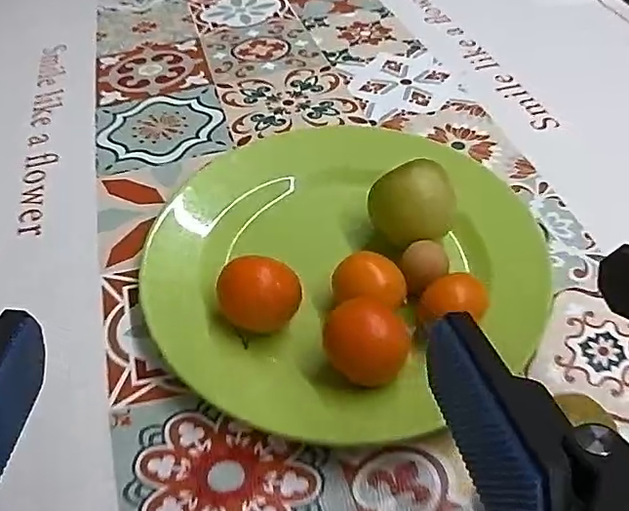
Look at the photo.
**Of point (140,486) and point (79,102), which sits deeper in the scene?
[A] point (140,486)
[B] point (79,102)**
B

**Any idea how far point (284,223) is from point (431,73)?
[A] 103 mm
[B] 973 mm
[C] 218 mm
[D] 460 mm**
C

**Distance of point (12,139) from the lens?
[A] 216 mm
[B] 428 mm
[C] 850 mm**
B

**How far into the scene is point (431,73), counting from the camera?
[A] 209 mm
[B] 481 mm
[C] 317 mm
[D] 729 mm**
B

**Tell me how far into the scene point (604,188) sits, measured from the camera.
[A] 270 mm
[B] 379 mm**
B

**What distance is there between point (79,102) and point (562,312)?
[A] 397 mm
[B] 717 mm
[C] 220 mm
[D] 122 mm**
A

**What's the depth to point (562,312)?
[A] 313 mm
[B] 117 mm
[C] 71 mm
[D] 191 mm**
A

